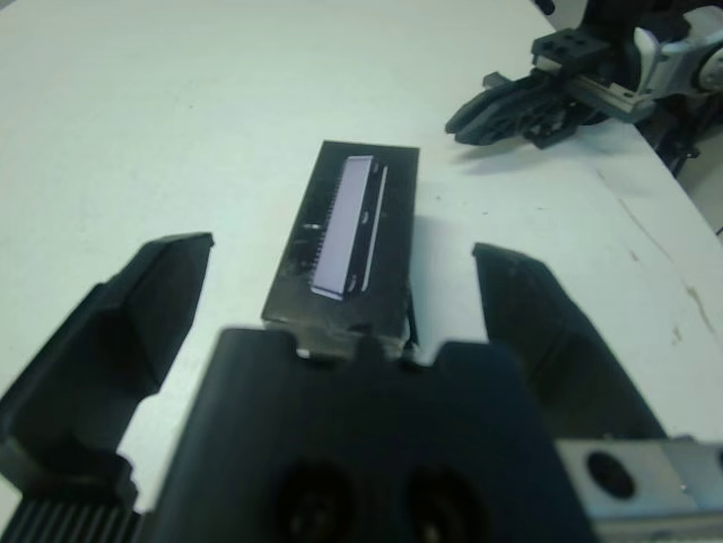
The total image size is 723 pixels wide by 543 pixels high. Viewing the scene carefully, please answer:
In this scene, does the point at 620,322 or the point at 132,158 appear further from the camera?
the point at 132,158

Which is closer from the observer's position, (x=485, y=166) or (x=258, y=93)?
(x=485, y=166)

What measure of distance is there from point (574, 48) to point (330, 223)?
197mm

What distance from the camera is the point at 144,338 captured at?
0.077 metres

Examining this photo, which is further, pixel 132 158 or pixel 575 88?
pixel 132 158

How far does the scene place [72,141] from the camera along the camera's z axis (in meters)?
0.281

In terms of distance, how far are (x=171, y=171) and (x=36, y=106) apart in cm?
20.0

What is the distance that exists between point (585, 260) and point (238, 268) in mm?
207

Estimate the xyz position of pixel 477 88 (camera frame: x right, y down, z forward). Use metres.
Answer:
(0.129, -0.175, 0.316)

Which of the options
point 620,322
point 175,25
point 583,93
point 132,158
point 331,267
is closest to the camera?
point 331,267

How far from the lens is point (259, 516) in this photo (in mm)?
37

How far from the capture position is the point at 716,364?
6.29 inches

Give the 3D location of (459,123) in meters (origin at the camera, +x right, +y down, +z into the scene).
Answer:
(0.078, -0.099, 0.221)

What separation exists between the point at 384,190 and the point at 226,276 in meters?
0.104

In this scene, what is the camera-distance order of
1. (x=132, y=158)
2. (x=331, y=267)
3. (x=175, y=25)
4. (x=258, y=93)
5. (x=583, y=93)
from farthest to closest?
(x=175, y=25) > (x=258, y=93) > (x=132, y=158) > (x=583, y=93) > (x=331, y=267)

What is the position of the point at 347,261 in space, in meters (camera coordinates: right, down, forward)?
(0.002, -0.005, 0.144)

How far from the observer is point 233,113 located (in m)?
0.302

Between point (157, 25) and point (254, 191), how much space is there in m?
0.372

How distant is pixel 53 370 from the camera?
0.186 ft

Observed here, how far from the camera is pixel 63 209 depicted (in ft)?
0.767

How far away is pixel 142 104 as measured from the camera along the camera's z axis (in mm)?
314

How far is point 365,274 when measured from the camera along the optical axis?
141 mm

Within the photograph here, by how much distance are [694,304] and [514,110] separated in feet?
0.500
